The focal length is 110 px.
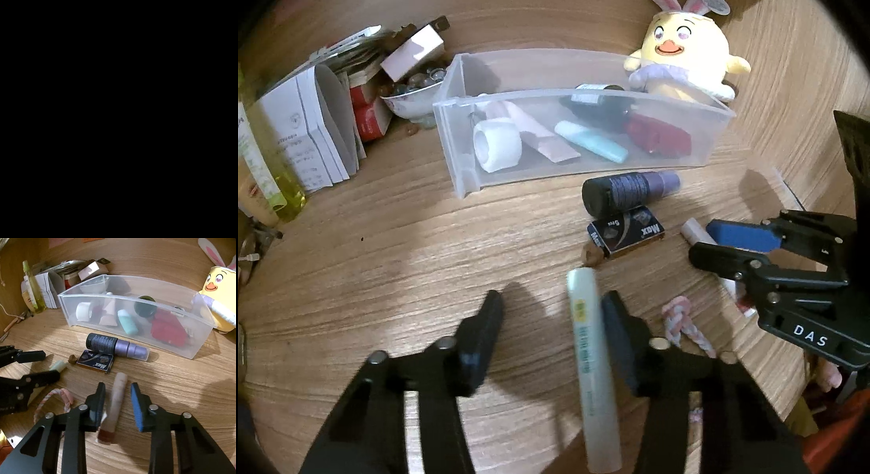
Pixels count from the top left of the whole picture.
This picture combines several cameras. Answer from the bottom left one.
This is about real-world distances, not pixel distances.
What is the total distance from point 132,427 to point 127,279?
11.95 inches

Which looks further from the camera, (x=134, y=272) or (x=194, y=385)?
(x=134, y=272)

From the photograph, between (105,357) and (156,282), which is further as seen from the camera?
(156,282)

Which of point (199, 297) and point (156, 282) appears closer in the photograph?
point (199, 297)

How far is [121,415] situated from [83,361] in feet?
0.293

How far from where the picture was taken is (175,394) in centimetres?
12.2

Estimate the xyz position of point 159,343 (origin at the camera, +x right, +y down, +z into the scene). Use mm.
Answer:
(63, -19, 164)

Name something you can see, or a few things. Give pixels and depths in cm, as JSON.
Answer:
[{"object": "dark red cap", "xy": [106, 435], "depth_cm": 8.9}]

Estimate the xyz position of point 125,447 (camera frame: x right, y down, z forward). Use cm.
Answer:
(0.8, 9.4, 8.8)

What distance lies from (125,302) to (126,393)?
0.377 feet

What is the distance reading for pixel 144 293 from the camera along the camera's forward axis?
24.9cm

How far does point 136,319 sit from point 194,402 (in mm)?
137

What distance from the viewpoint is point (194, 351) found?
14.0cm

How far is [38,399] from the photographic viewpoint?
12.2 centimetres

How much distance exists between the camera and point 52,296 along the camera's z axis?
0.857ft

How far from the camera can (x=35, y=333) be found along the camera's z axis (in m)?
0.229

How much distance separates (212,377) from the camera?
0.129 meters

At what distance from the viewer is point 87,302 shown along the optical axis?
159 millimetres
